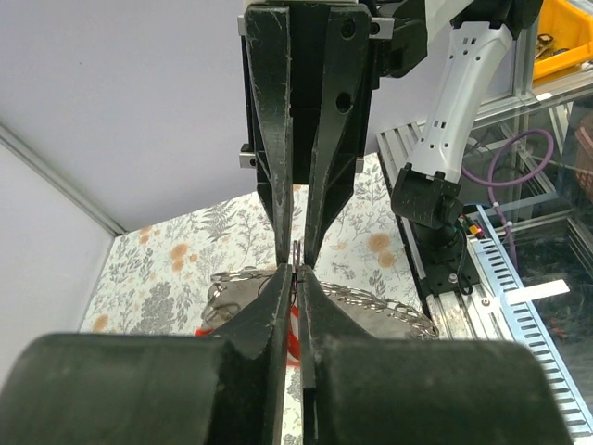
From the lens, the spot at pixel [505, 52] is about 44.0 centimetres away.
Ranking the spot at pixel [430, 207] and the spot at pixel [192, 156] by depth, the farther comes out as the spot at pixel [192, 156].
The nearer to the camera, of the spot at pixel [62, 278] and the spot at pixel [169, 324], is the spot at pixel [169, 324].
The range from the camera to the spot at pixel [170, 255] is 82.0 centimetres.
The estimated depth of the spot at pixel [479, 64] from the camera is 43.4 centimetres.
